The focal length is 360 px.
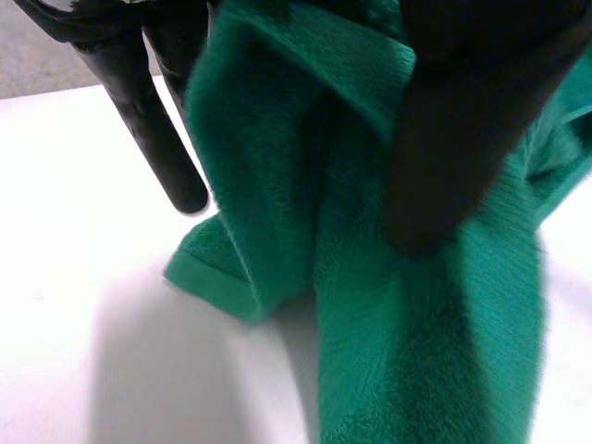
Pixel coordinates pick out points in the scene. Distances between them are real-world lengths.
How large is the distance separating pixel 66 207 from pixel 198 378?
255mm

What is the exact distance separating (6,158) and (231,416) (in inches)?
17.06

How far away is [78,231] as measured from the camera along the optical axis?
1.230ft

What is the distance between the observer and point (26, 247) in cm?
35.5

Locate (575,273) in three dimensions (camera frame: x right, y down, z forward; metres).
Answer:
(0.266, 0.046, 0.343)

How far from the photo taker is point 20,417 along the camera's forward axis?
25.0cm

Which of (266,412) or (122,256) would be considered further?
(122,256)

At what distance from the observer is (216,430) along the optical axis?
25.0 centimetres

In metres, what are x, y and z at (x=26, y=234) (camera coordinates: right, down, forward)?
(-0.276, 0.010, 0.367)

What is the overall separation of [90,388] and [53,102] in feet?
1.696

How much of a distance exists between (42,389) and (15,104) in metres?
0.519

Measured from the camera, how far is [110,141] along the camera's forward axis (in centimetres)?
49.4

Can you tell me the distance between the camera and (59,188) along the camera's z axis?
0.417 m

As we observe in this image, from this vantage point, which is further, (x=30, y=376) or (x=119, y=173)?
(x=119, y=173)

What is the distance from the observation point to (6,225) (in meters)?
0.372

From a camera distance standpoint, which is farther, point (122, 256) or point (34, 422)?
point (122, 256)

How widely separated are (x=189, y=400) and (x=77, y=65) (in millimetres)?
635

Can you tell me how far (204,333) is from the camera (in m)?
0.303

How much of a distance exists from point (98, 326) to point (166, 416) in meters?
0.101

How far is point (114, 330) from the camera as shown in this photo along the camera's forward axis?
30.1cm

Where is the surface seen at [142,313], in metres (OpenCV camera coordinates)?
(-0.134, 0.076, 0.314)
